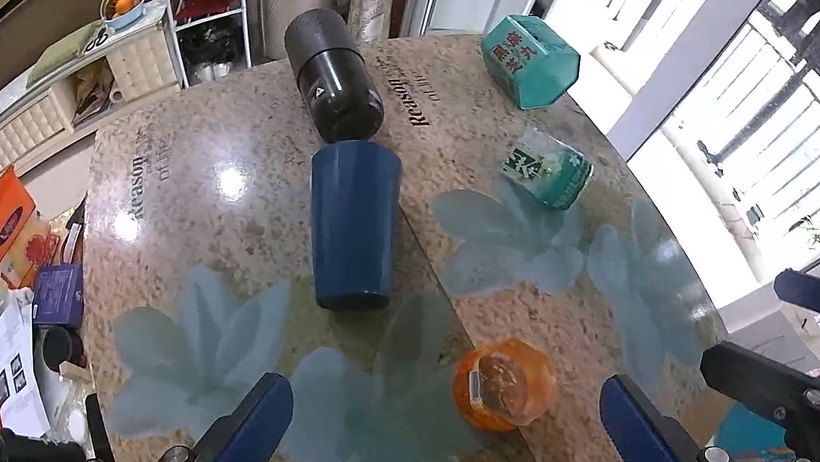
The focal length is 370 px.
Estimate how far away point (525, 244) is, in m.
0.34
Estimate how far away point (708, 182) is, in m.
1.88
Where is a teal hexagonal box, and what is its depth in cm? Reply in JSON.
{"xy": [529, 59], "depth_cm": 37.2}
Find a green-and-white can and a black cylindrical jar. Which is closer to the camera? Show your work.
Green-and-white can: at (550, 170), depth ~ 32.8 cm
Black cylindrical jar: at (334, 77), depth ~ 29.3 cm
Compare the depths: 29.3 < 32.8
Closer: black cylindrical jar
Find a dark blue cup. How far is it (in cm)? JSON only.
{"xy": [353, 227], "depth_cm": 23.9}
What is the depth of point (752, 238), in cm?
174.7
